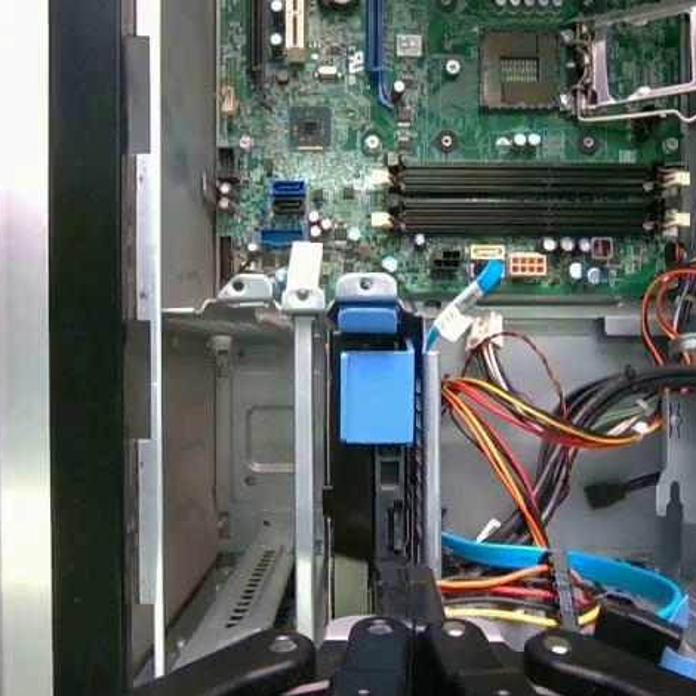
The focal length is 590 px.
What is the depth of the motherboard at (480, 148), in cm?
30.8
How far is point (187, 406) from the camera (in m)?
0.264
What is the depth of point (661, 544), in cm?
32.3
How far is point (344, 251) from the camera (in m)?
0.306
